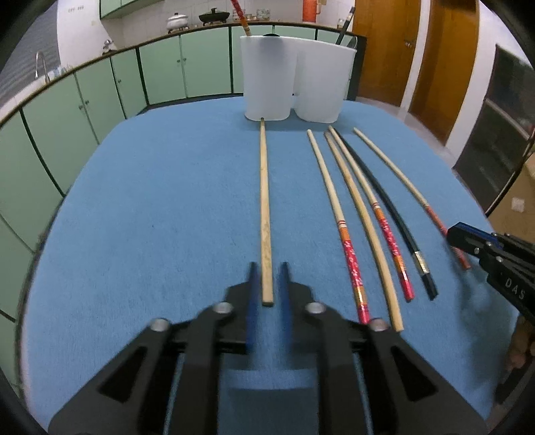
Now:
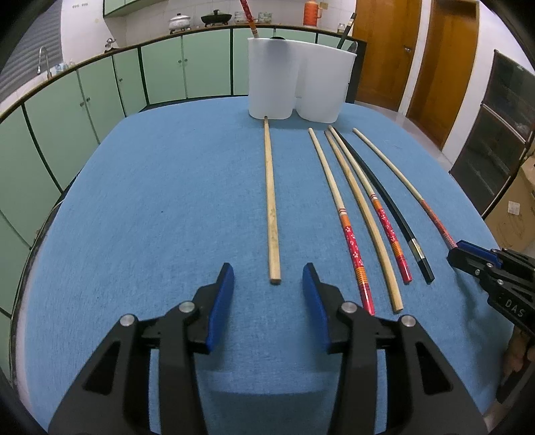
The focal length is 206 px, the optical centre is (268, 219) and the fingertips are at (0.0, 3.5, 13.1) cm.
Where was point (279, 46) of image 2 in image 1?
[273, 44]
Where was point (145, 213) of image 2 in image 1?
[140, 227]
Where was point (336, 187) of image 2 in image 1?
[335, 196]
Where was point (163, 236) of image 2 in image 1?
[157, 253]
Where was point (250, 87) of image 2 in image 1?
[245, 87]
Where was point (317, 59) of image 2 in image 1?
[315, 55]
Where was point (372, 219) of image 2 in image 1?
[374, 231]
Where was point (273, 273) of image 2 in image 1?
[266, 297]
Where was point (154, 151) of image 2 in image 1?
[148, 158]
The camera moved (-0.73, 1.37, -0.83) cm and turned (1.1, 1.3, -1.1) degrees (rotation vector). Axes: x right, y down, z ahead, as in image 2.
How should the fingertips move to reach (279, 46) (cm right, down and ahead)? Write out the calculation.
Same point in image 1: (273, 44)
Lens distortion: too large to triangulate
Depth ≈ 18.5 cm
Right of the camera ≈ 1.3 cm
Down from the camera ≈ -21.2 cm
Offset = (right, down, depth) - fingertips = (1.3, -21.2, 18.5) - (0.0, 3.5, 13.1) = (1.3, -24.7, 5.4) cm
Between the fingers? no
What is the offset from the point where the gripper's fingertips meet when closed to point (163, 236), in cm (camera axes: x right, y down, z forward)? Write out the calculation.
Same point in image 1: (157, 253)
Lens distortion: too large to triangulate
Depth ≈ 14.3 cm
Right of the camera ≈ -8.1 cm
Down from the camera ≈ 1.2 cm
Offset = (right, down, depth) - fingertips = (-8.1, 1.2, 14.3) - (0.0, 3.5, 13.1) = (-8.1, -2.3, 1.2) cm
Between the fingers? no
